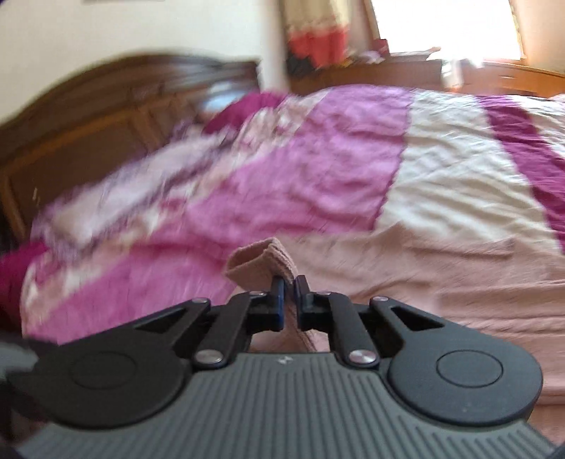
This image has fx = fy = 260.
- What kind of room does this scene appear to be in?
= It appears to be a bedroom.
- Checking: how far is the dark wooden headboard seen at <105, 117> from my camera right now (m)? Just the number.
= 0.95
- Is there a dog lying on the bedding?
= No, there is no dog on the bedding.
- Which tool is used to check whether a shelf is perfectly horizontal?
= A spirit level is used to check that a shelf is horizontal.
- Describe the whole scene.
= A dark gripper is in the foreground, with a bunched-up peak of beige fabric between its fingers. Behind it are purple and white bedding and dark curved woodwork on the left. A bright window and part of a curtain can be seen at the top.
